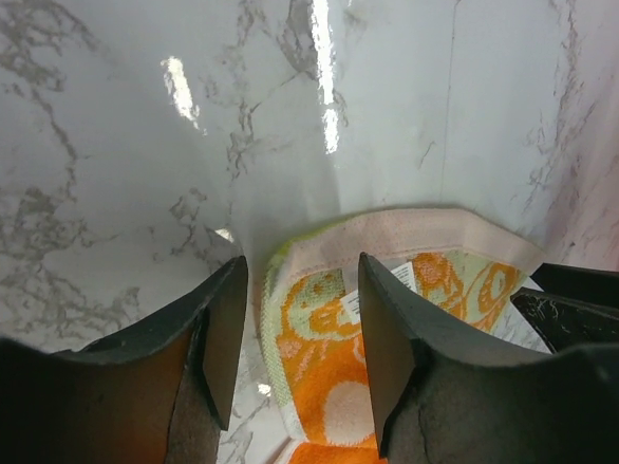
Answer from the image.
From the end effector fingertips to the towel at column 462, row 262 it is 12.5 cm.
